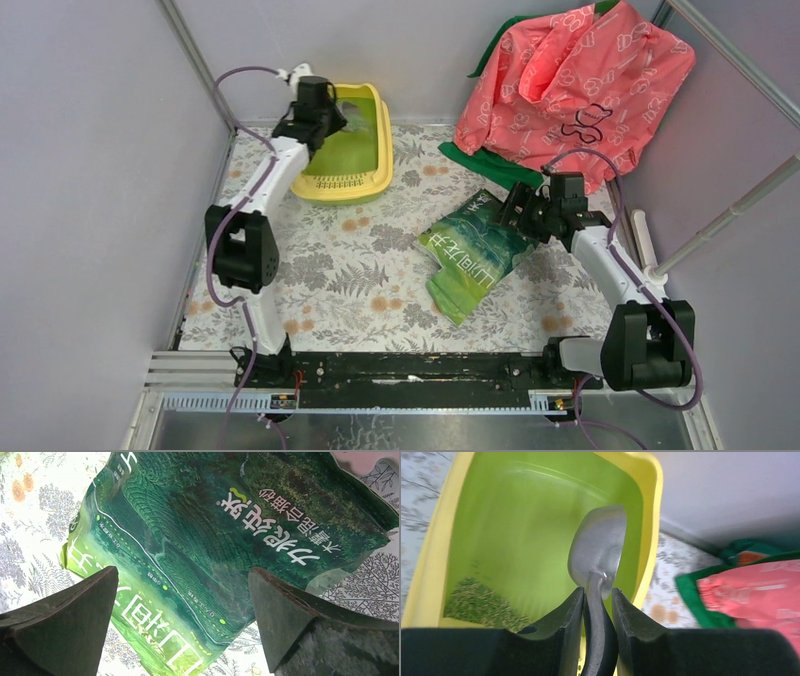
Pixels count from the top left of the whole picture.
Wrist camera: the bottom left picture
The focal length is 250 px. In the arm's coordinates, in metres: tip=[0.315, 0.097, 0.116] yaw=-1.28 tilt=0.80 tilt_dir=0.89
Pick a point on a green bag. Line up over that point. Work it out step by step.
Green bag: at (214, 514)
Going straight down, the gripper lands at: (203, 558)
Error right in the picture ≈ 0.005 m
Error up in the picture ≈ 0.030 m
Picture right, in the arm's axes = (cos(yaw), sin(yaw)) = (cos(-1.28), sin(-1.28)) = (0.287, -0.958)
Picture up, in the arm's axes = (-sin(yaw), cos(yaw)) = (0.958, 0.287)
Move = error right * picture right + error up * picture up = 0.005 * (0.287, -0.958) + 0.030 * (0.958, 0.287) = (0.030, 0.004) m
New position = tip + move = (0.315, 0.097) + (0.030, 0.004) = (0.345, 0.101) m
Distance to move = sqrt(0.030^2 + 0.004^2) = 0.030 m
Lined up to begin with (within 0.02 m)? 0.030 >= 0.02, so no
